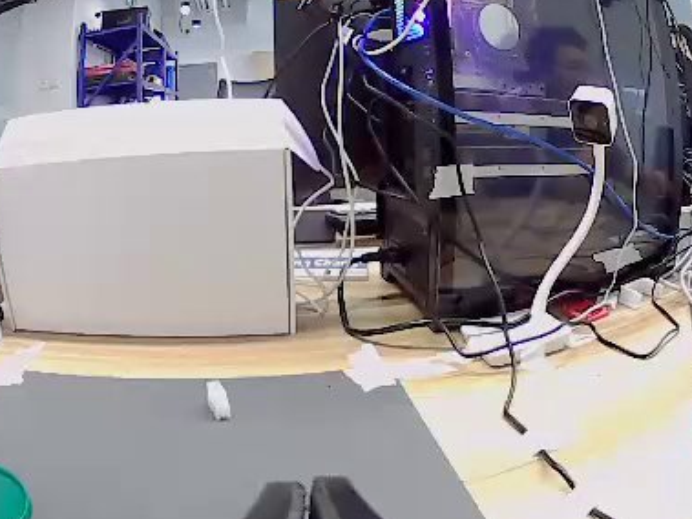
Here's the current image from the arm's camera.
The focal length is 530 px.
Which is at a greater distance from the camera, point column 601, row 66 or point column 302, row 48?
1: point column 601, row 66 2: point column 302, row 48
Answer:
2
Distance between point column 121, row 79 and point column 302, row 48 please
1: 3946 mm 2: 1806 mm 3: 8619 mm
Answer:
1
What's the difference between how far point column 280, row 35 is and how far point column 210, row 488 is from the camera?
1: 381 mm 2: 190 mm 3: 47 mm 4: 95 mm
Answer:
1
What's the depth to point column 475, row 505?
1: 859 mm 2: 476 mm 3: 263 mm
Answer:
3
Along the viewing direction, how far away is point column 121, row 79?
1: 3887 mm 2: 1911 mm 3: 2725 mm
Answer:
1
In this picture, how far from the camera is point column 136, row 501?
1: 483 mm 2: 261 mm
Answer:
2
how far is point column 280, row 35 from point column 136, row 501 in real life
1: 887 mm 2: 311 mm 3: 441 mm 4: 625 mm
Answer:
4
